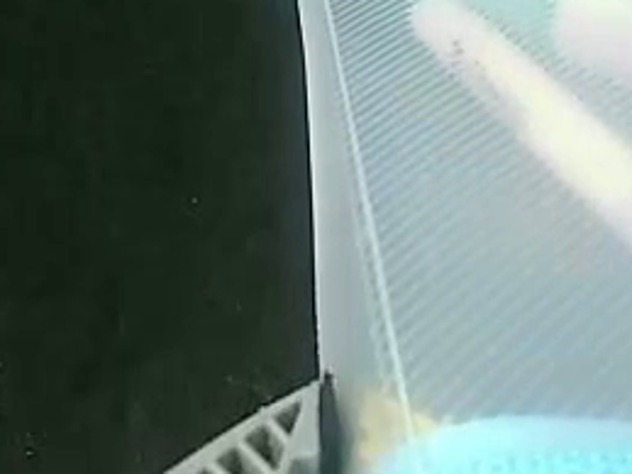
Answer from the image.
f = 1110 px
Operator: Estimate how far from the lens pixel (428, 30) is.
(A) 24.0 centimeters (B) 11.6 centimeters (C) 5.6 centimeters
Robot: (A)
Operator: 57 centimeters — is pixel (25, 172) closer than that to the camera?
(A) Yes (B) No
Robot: (A)
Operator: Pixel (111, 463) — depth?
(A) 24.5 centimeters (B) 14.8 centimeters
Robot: (A)
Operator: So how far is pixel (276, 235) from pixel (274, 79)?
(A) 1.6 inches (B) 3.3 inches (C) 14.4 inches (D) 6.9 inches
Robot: (A)
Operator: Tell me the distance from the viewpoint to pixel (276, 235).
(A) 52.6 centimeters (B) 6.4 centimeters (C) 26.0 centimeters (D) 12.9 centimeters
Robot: (C)
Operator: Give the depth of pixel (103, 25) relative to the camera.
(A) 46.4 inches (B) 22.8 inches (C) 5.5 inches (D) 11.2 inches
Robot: (D)
